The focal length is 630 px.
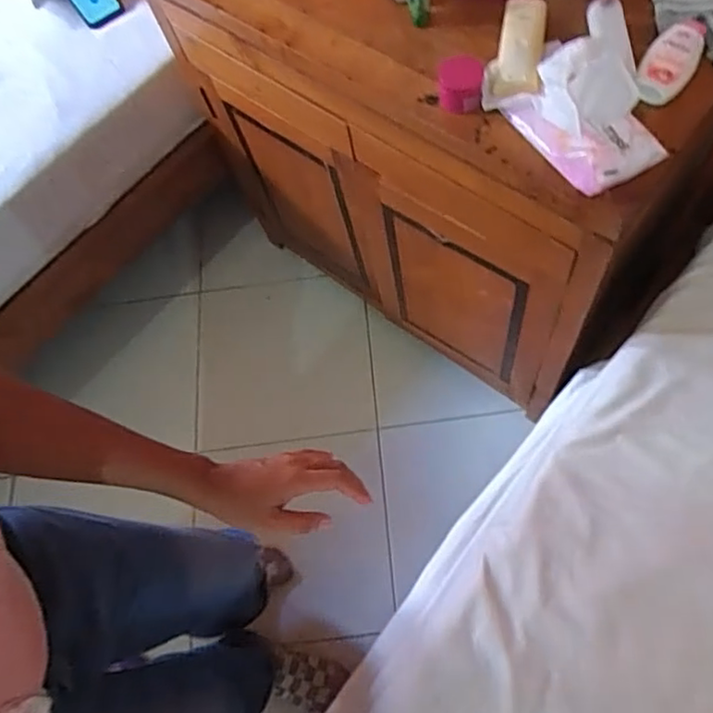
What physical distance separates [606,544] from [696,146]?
62.9cm

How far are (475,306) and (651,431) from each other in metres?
0.351

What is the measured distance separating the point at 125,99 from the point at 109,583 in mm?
883

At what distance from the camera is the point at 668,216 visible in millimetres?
1027

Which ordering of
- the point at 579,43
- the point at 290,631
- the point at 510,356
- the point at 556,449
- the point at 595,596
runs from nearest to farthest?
the point at 579,43 < the point at 595,596 < the point at 556,449 < the point at 510,356 < the point at 290,631

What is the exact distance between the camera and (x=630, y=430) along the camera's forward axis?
79.8 cm

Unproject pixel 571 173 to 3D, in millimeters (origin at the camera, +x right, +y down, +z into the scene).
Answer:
(234, -200, 665)

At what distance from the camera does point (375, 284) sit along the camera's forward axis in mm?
1310

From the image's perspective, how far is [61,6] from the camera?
1.202 m

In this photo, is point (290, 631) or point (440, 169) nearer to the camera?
point (440, 169)

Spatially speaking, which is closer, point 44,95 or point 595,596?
point 595,596

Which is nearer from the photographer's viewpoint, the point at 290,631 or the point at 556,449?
the point at 556,449

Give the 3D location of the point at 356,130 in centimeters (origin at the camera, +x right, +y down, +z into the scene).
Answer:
(0.1, -30.9, 86.0)

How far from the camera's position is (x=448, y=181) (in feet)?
2.624

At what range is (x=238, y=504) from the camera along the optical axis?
1.846 feet

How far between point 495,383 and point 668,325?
0.480 m

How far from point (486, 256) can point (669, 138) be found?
0.916 feet

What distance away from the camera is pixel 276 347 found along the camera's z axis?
1.480 m

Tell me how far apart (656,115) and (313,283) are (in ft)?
3.021

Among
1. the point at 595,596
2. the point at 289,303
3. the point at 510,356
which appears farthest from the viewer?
the point at 289,303

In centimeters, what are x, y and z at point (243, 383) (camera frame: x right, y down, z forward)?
(-25.5, 6.0, 148.1)

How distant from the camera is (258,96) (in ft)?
3.153

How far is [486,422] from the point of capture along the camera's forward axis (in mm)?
1328
